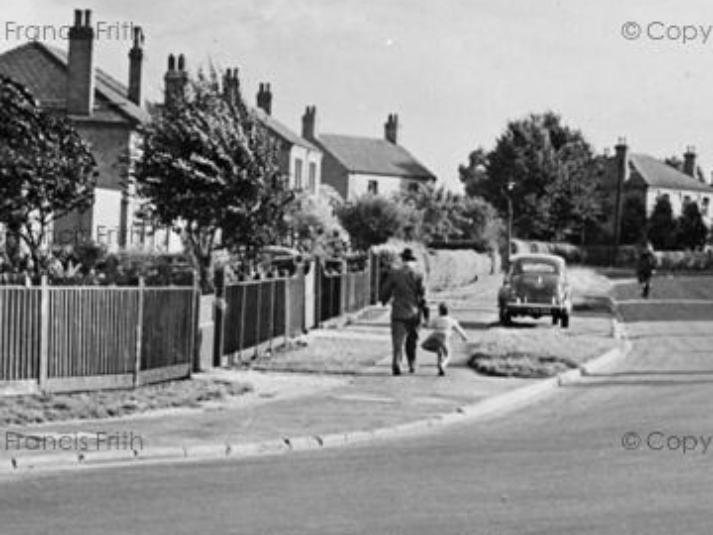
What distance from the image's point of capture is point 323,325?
33.2 m

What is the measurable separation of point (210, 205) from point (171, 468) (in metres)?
12.2

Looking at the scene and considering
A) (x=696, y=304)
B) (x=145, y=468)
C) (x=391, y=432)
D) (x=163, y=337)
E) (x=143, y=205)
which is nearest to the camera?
(x=145, y=468)

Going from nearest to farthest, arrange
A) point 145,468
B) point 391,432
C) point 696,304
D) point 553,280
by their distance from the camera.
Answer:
point 145,468
point 391,432
point 553,280
point 696,304

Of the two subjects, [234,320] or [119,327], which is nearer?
[119,327]

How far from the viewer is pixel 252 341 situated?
24167mm

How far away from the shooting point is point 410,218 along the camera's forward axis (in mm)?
63870

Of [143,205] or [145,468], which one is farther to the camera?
[143,205]

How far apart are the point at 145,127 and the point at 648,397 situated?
33.8 feet

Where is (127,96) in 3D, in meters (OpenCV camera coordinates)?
(-9.04, -6.77, 56.92)

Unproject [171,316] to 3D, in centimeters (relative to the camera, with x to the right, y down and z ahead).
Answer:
(-255, 67, 1990)

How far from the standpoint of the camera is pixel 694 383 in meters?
22.2

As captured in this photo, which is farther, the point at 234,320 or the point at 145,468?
the point at 234,320

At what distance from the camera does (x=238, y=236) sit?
25461 millimetres

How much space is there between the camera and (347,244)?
5029 centimetres

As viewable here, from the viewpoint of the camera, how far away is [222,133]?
81.0ft

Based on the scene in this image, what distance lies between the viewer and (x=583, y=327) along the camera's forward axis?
3629cm

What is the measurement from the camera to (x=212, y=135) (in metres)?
24.6

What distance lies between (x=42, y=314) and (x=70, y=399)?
45.3 inches

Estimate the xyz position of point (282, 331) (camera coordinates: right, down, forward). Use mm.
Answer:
(-1394, 1207, 27114)

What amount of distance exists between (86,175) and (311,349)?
548 cm

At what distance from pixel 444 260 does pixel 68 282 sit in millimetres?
37105

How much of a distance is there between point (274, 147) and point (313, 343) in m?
4.27
